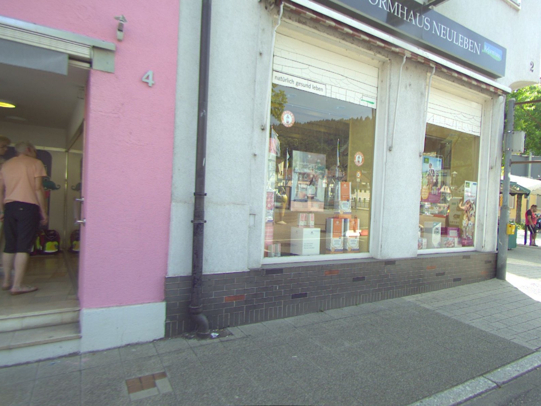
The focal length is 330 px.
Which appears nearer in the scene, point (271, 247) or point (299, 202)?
point (271, 247)

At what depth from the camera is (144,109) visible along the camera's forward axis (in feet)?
10.9

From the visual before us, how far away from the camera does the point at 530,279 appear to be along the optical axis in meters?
6.32

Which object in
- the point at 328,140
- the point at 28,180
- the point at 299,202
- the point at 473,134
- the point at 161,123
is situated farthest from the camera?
the point at 328,140

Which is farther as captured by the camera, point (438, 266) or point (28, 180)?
point (438, 266)

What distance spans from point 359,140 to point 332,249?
1.73 meters

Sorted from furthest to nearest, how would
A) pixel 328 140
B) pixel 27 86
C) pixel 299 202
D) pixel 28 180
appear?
1. pixel 328 140
2. pixel 299 202
3. pixel 27 86
4. pixel 28 180

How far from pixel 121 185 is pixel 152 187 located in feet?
0.92

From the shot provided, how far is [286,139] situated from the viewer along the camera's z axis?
13.0 meters

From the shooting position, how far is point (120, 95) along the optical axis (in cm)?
319

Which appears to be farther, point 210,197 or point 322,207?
point 322,207

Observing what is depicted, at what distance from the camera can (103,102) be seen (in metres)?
3.13

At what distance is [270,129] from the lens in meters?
11.1

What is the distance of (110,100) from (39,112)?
3.93m

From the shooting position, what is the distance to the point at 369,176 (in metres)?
5.05

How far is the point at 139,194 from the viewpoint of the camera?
332cm

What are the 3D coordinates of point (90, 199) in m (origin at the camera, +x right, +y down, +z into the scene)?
(-1.65, -0.03, 3.10)

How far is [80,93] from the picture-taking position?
10.3 feet

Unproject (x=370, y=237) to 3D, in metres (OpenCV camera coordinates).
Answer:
(1.52, 0.50, 5.02)

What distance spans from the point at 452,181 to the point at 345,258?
3617mm

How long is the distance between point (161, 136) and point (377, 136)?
3198 millimetres

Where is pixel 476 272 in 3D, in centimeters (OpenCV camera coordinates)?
(396, 128, 626)

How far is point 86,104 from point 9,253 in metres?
1.81
